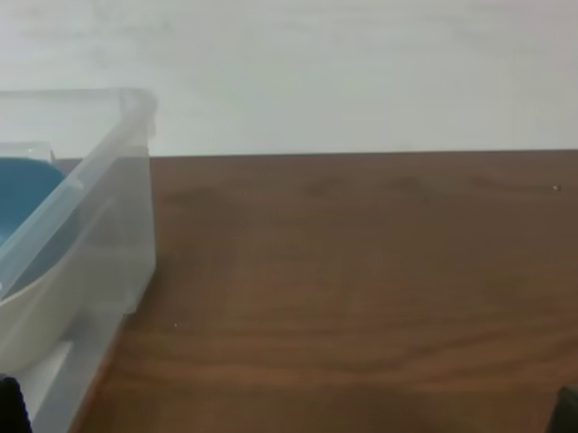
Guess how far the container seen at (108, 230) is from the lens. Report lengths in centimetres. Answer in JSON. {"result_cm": 33.1}
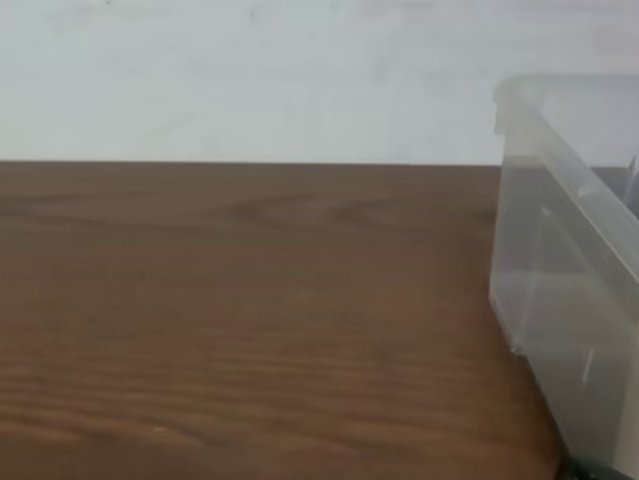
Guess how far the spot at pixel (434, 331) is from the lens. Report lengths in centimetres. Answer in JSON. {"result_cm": 40.5}
